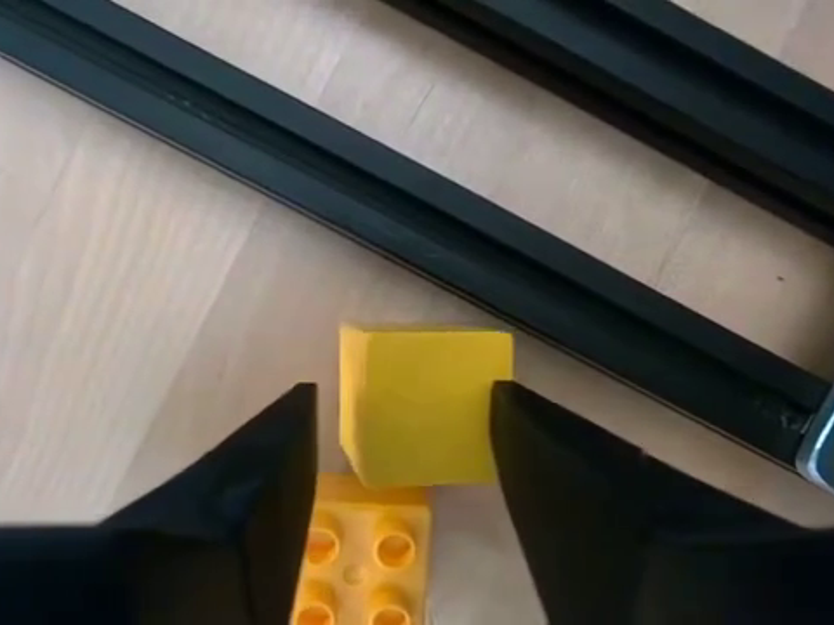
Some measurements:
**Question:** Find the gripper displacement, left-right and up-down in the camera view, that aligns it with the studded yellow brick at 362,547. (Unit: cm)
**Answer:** 1.1 left, 3.5 down

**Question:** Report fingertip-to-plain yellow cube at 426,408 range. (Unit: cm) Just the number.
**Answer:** 0.5

